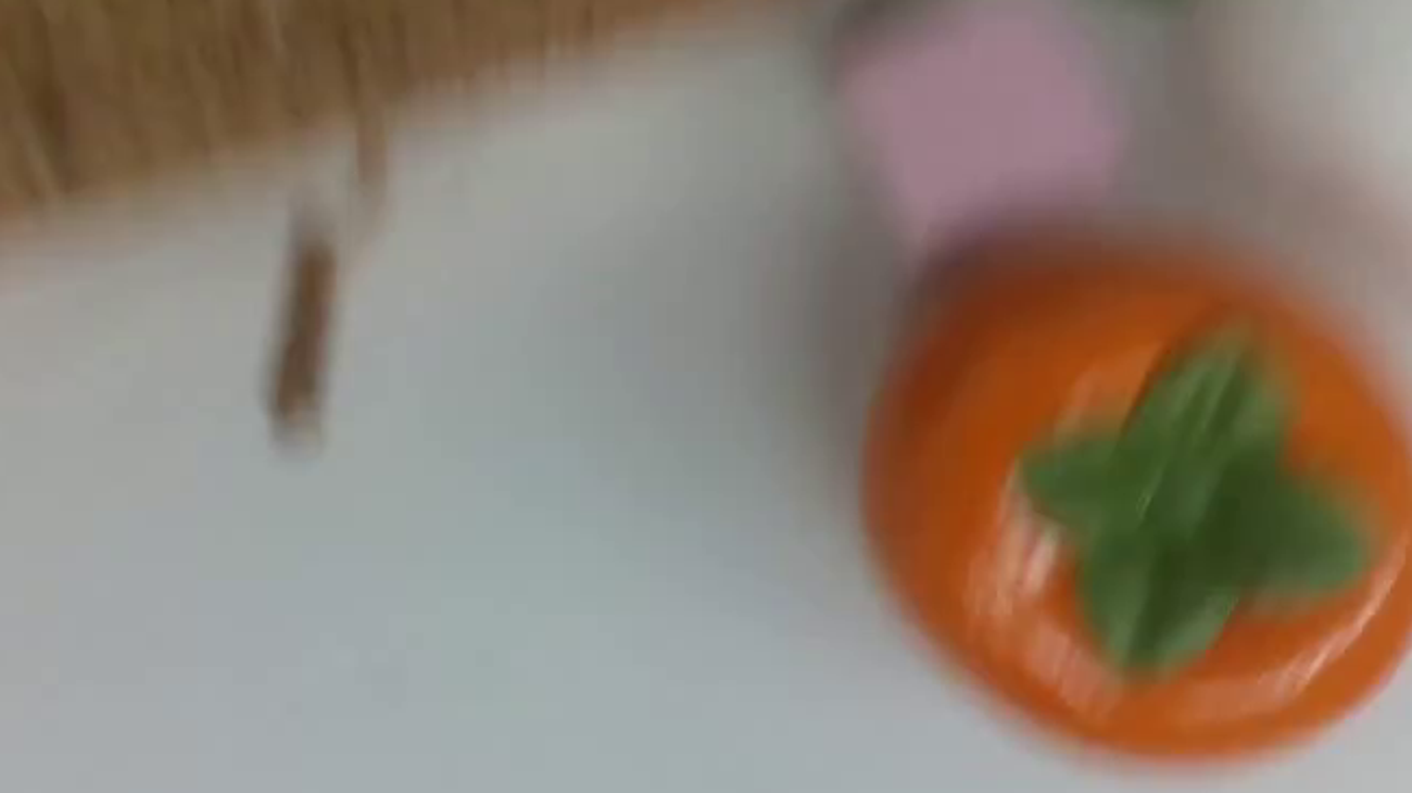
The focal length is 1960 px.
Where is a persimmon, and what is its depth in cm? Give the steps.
Pixel: (1156, 496)
Edge pixels: (1054, 727), (1254, 274)
Span in the image = √((1254 - 1054)² + (727 - 274)²) = 495 px
Actual span ≈ 6.8 cm
Distance from the camera = focal length × actual span / span in the image = 1960 × 6.8 / 495 = 26.9 cm
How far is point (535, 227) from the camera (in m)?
0.328
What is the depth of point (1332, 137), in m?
0.321
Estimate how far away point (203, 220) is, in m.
0.327
